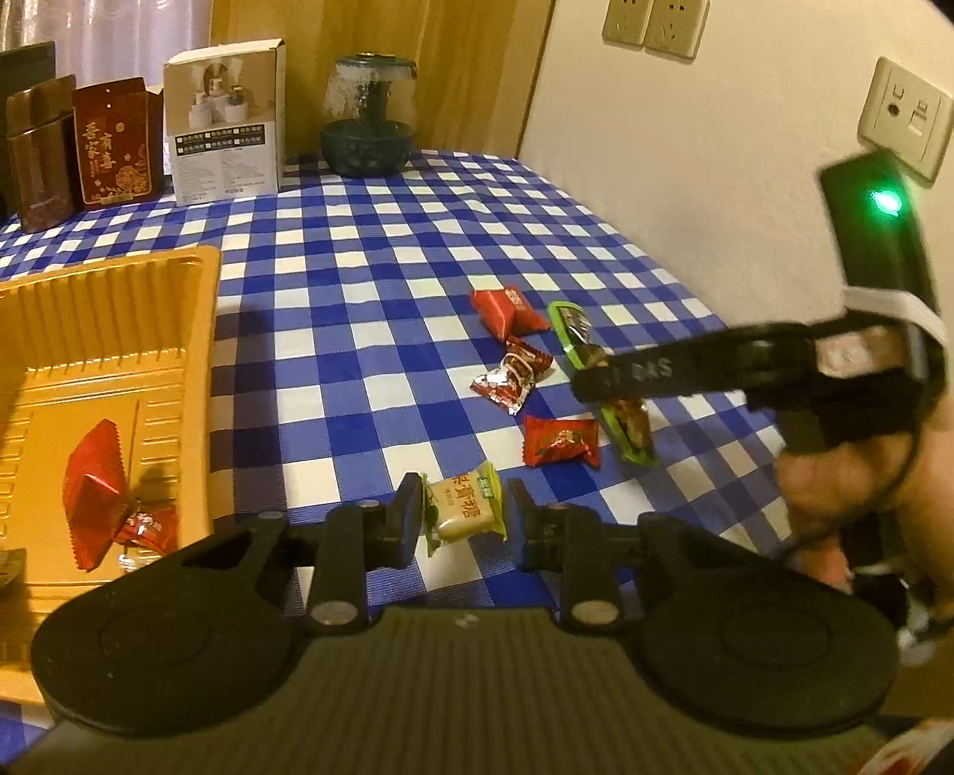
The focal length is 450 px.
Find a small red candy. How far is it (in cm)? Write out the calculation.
Pixel: (548, 440)
Edge pixels: (561, 460), (562, 420)
Size in pixels = sqrt((562 - 561)^2 + (460 - 420)^2) = 40 px
Actual size: about 2.3 cm
Depth = focal length * actual size / size in pixels = 450 * 2.3 / 40 = 25.9 cm
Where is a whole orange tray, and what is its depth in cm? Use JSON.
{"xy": [114, 340], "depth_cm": 23.9}
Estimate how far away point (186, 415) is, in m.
0.16
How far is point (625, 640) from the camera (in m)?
0.06
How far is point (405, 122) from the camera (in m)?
0.49
